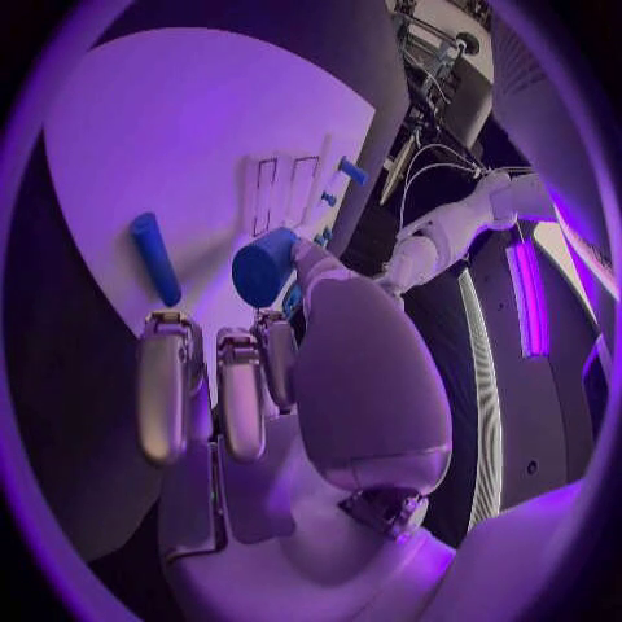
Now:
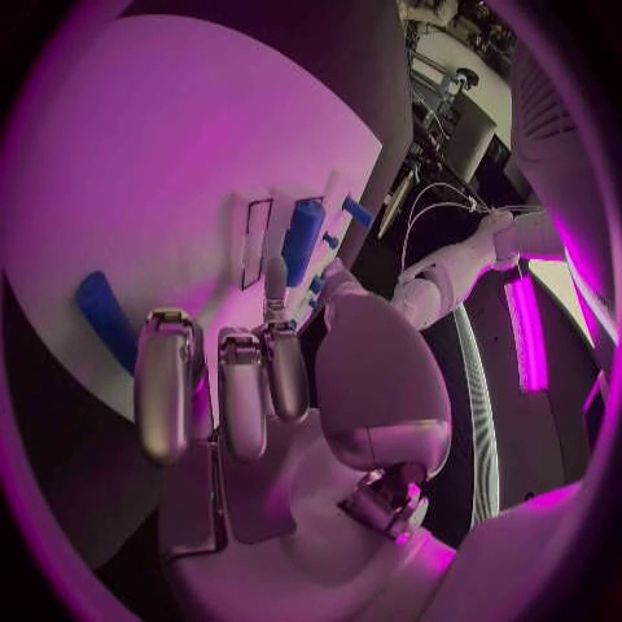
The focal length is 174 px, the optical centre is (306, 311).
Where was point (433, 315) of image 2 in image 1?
[430, 271]
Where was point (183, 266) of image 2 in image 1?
[207, 215]
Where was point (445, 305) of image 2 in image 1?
[441, 262]
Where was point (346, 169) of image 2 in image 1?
[340, 133]
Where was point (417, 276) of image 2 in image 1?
[415, 233]
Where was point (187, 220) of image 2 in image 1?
[211, 178]
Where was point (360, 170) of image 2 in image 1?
[354, 134]
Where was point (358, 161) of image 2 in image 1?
[351, 125]
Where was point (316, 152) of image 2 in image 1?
[311, 120]
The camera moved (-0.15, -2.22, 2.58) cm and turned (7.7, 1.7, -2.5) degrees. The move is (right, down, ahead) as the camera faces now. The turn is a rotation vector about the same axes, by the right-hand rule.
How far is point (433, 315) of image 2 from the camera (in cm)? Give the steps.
Same point in image 1: (430, 271)
Lens distortion: too large to triangulate
Depth by eye ~ 29.4 cm
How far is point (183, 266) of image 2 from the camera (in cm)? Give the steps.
Same point in image 1: (207, 215)
Lens distortion: too large to triangulate
Depth by eye ~ 8.1 cm
